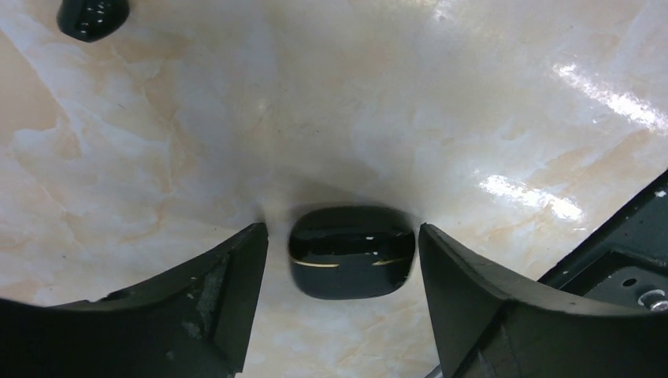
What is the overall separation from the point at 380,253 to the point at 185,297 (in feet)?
0.253

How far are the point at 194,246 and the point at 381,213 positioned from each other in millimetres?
85

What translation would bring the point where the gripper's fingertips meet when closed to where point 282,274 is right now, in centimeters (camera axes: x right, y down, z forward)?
(-2.8, 2.3, 2.0)

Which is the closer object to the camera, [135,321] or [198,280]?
[135,321]

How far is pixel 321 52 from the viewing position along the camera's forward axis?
0.107 m

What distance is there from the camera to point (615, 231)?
16.2 cm

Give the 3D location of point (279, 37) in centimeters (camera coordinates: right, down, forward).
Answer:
(-1.8, -4.6, 10.4)

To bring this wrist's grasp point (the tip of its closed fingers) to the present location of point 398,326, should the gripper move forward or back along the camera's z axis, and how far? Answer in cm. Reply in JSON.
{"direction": "forward", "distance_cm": 5.4}

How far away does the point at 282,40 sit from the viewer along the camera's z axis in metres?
0.104

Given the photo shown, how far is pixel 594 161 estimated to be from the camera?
13.8cm

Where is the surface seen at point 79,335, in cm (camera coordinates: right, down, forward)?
(-3.8, 2.2, 4.9)

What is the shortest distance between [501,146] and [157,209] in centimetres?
14.1

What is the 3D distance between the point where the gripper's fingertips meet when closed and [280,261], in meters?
0.035

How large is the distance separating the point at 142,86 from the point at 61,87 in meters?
0.026

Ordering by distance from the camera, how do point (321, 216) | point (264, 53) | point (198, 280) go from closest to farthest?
point (198, 280), point (264, 53), point (321, 216)

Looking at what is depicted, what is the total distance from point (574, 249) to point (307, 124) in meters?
0.149

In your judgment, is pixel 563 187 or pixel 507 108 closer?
pixel 507 108

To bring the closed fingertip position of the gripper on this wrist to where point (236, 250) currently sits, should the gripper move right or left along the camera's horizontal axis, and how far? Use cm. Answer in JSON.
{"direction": "left", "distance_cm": 3.4}

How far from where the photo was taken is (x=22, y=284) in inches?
6.42

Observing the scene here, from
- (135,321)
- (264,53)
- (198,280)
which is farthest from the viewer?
(264,53)

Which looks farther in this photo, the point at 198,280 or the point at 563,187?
the point at 563,187

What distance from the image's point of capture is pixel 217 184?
0.135 metres

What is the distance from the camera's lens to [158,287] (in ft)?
0.257

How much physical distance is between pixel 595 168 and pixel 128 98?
0.181 meters

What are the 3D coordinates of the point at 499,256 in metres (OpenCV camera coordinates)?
(0.081, 0.034, 0.170)

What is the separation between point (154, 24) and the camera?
100 millimetres

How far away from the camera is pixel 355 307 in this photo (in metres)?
0.189
